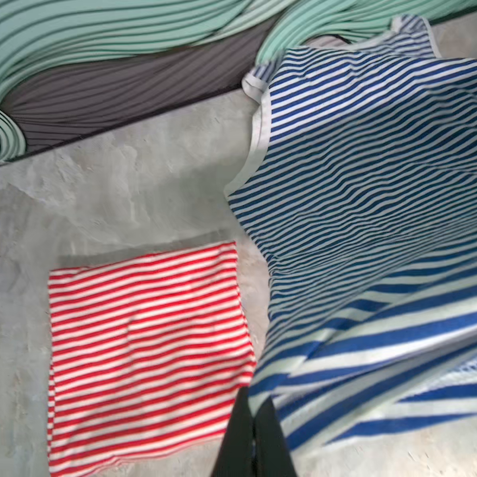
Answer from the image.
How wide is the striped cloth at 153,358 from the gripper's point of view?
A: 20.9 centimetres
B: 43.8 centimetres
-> A
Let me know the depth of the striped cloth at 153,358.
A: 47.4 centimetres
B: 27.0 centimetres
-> B
